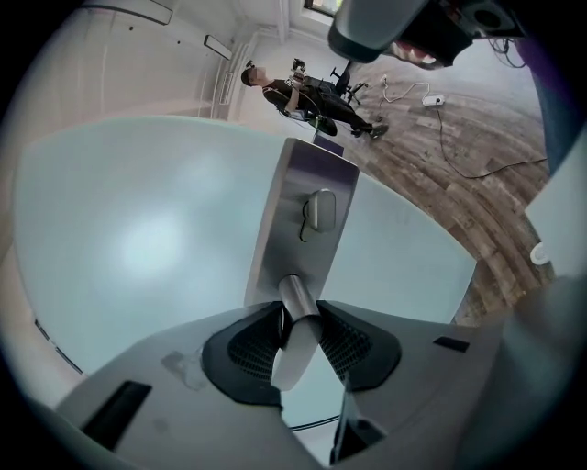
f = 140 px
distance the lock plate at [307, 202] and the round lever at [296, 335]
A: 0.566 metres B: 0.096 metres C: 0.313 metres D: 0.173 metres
B
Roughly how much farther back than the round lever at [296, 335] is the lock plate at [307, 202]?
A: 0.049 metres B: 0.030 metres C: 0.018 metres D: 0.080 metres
B
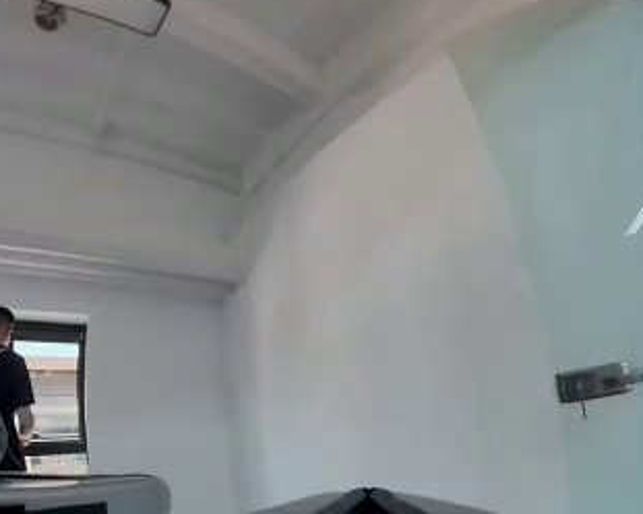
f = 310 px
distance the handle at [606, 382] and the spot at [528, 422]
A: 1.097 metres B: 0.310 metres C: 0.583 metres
B
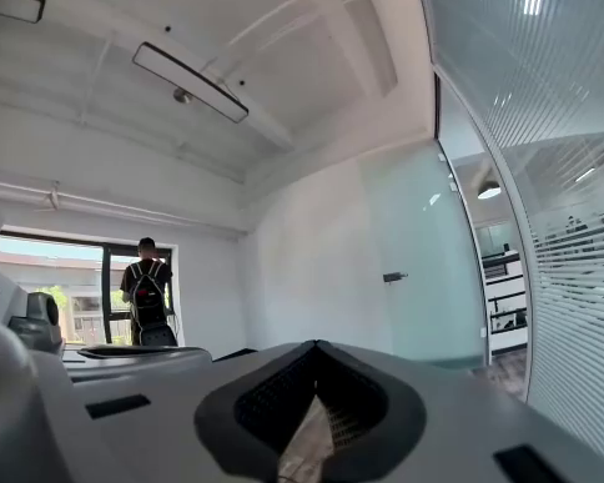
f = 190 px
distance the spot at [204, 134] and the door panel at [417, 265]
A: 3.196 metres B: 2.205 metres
A
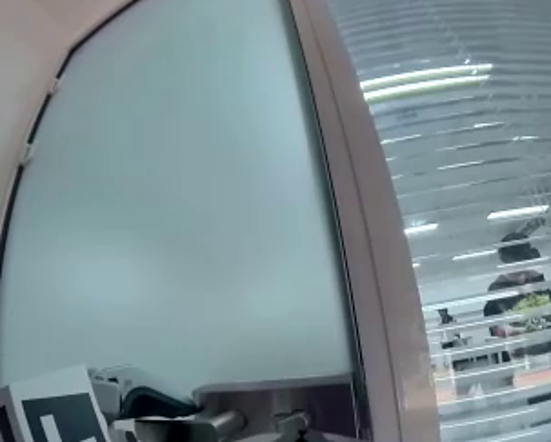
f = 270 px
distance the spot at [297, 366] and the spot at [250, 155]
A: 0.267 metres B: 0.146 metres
A
